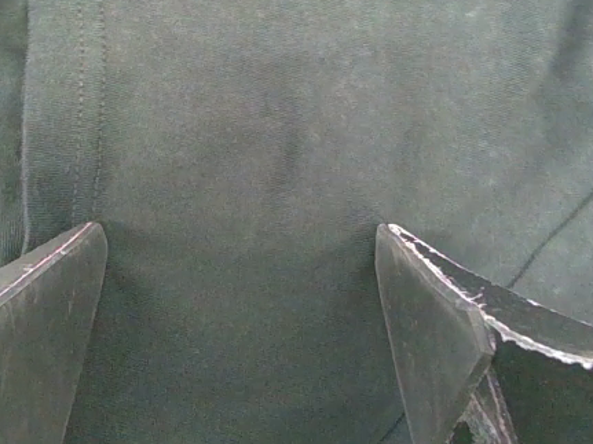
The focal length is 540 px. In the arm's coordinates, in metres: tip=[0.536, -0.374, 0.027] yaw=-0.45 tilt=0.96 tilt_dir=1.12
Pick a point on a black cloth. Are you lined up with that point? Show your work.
Black cloth: pixel (223, 51)
Where the gripper would land if lowered straight down: (237, 237)
Gap right in the picture ≈ -0.005 m
Gap up in the picture ≈ 0.051 m
Picture right, in the arm's axes = (cos(yaw), sin(yaw)) = (cos(-0.45), sin(-0.45)) = (0.900, -0.435)
Picture up, in the arm's axes = (-sin(yaw), cos(yaw)) = (0.435, 0.900)
Move = gap right × picture right + gap up × picture up = -0.005 × (0.900, -0.435) + 0.051 × (0.435, 0.900) = (0.018, 0.048) m
Target = tip + move = (0.536, -0.374) + (0.018, 0.048) = (0.554, -0.326) m
Length of the move = √(0.018² + 0.048²) = 0.051 m
Lined up (within 0.02 m)? 0.051 ≥ 0.02, so no
